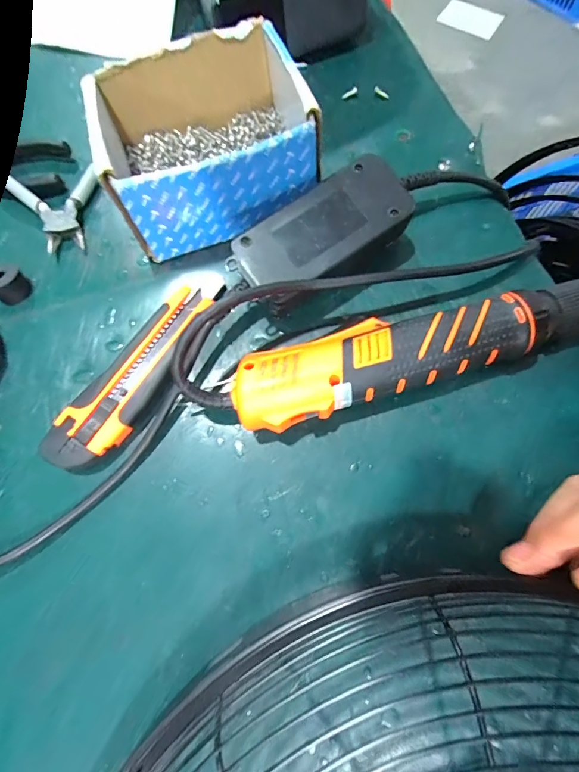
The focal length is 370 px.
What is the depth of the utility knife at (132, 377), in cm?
24.6
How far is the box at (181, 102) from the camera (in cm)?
25.7
